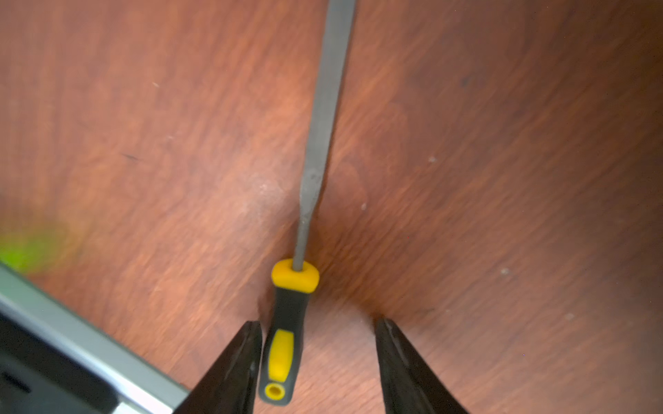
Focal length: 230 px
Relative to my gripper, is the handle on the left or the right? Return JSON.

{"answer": "left"}

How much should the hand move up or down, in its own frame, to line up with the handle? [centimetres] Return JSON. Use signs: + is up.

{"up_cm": 2.7}

